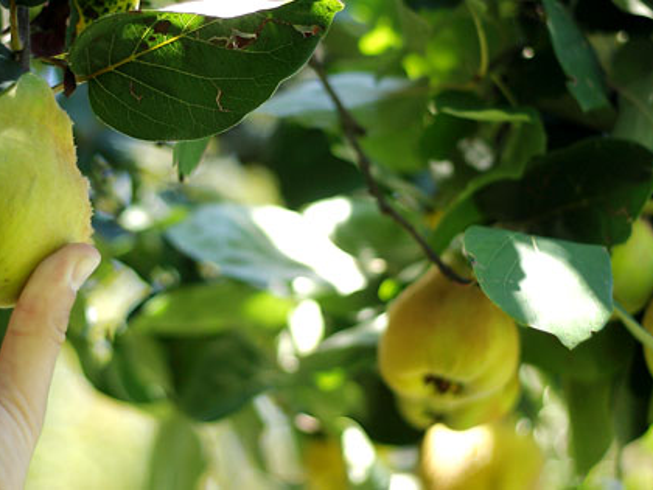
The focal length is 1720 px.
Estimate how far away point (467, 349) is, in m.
0.706
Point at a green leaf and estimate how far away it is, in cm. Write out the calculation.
Position in the image: (265, 246)
Edges: (170, 227), (361, 273)
Size in pixels = √((361 - 170)² + (273 - 227)²) = 196 px
Actual size ≈ 9.6 cm
Depth = focal length · actual size / size in pixels = 1720 · 9.6 / 196 = 84.2 cm
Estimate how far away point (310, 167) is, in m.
0.957
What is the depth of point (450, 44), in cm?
76.3
